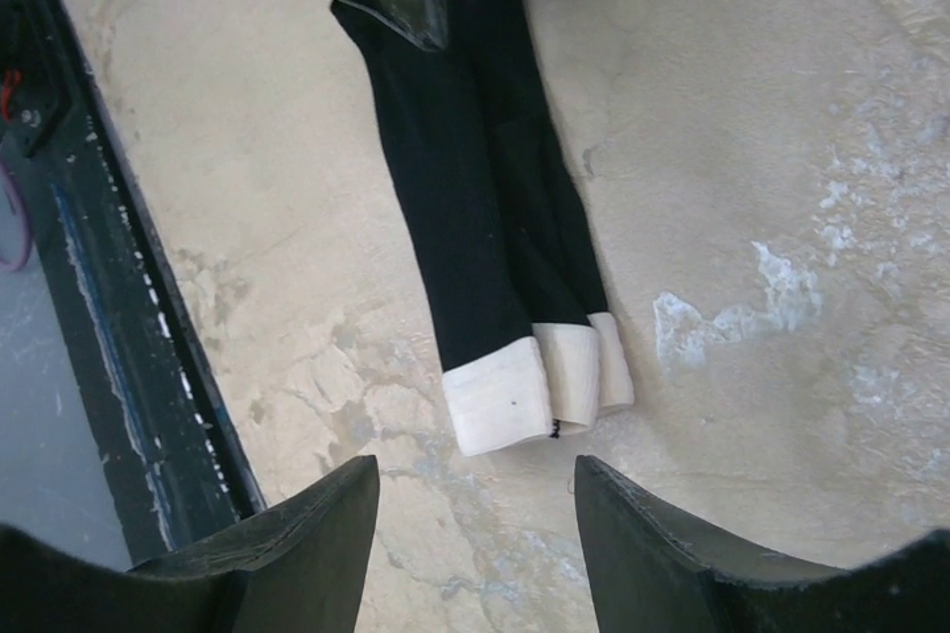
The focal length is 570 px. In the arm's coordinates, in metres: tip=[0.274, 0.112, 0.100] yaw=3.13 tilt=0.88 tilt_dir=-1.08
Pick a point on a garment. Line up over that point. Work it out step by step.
Garment: pixel (488, 198)
Spot straight below the gripper: (574, 423)
Offset right in the image ~ -0.034 m
Offset up in the image ~ 0.087 m
Image right, in the arm's axes = (cos(yaw), sin(yaw)) = (cos(3.13), sin(3.13)) = (-1.000, 0.012)
Image up, in the arm's axes = (-sin(yaw), cos(yaw)) = (-0.012, -1.000)
Move = offset right * image right + offset up * image up = -0.034 * (-1.000, 0.012) + 0.087 * (-0.012, -1.000) = (0.033, -0.087) m
New position = tip + move = (0.274, 0.112) + (0.033, -0.087) = (0.307, 0.025) m
Length of the move = sqrt(0.033**2 + (-0.087)**2) = 0.093 m
Lined up before moving (within 0.02 m)? 0.093 >= 0.02, so no
